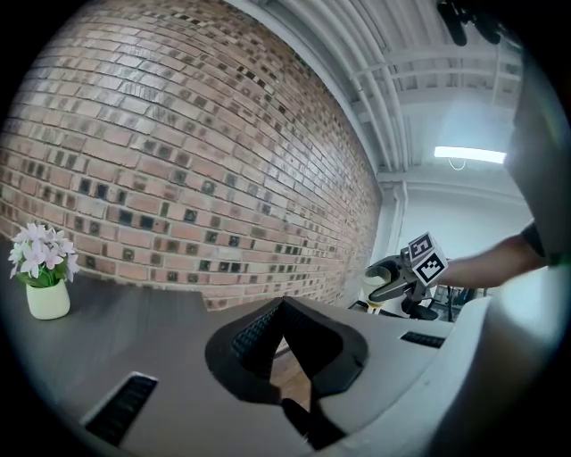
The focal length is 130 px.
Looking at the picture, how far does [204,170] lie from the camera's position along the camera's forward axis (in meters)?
0.43

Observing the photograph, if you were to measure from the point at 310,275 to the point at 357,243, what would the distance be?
40.57 inches

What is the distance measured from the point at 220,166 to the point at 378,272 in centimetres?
64.5

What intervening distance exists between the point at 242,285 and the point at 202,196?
444 millimetres

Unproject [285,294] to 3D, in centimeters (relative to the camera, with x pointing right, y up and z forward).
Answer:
(-0.4, -44.7, 84.1)

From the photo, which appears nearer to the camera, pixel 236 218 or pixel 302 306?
pixel 302 306

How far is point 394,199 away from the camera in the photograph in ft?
7.25

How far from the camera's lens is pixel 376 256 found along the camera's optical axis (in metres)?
2.50

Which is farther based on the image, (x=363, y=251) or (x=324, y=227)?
(x=363, y=251)

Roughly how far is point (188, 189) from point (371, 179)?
2.27m

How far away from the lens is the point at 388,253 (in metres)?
2.13

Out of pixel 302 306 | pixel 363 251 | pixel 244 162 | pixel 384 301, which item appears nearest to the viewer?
pixel 302 306

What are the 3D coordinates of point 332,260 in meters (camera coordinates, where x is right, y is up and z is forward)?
(0.447, -0.318, 1.231)

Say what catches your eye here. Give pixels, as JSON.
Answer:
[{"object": "cup", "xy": [377, 282]}]

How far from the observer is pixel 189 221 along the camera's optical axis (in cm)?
43.0

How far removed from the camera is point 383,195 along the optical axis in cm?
260.6

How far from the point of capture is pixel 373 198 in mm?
2011

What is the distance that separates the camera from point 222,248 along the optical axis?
1.741ft
